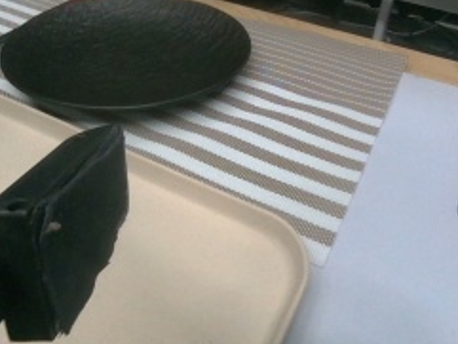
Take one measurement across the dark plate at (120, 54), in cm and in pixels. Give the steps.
Actual size ~ 20.4 cm
Edge pixels: (0, 52), (249, 52)
Size in the image = 249 - 0 = 249 px
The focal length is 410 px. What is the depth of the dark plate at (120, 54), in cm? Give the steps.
Depth = focal length * actual size / size in the image = 410 * 20.4 / 249 = 33.6 cm
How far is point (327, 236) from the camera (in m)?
0.24
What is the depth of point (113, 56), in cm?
36.9
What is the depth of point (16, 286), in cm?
6.5
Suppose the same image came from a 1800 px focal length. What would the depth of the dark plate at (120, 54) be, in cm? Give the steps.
Depth = focal length * actual size / size in the image = 1800 * 20.4 / 249 = 147.5 cm
